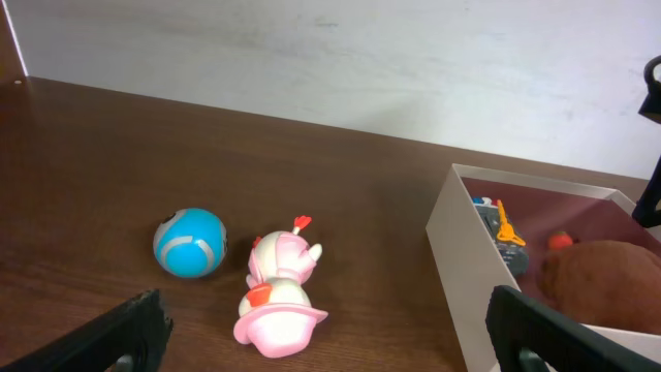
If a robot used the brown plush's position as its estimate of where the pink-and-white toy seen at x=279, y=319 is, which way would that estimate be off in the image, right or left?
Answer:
Right
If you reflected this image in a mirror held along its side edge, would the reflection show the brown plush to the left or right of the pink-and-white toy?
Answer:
Left
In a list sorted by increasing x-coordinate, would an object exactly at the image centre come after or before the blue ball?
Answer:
After
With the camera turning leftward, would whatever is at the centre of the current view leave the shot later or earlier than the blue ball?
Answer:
Earlier
